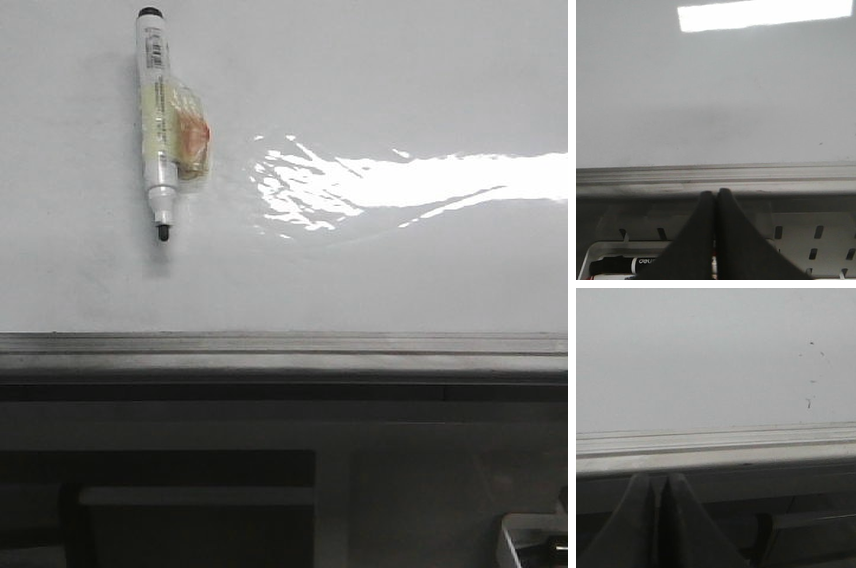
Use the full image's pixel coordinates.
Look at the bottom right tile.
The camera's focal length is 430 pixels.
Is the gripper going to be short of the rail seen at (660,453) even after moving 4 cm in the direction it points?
yes
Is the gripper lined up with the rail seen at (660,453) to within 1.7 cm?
no
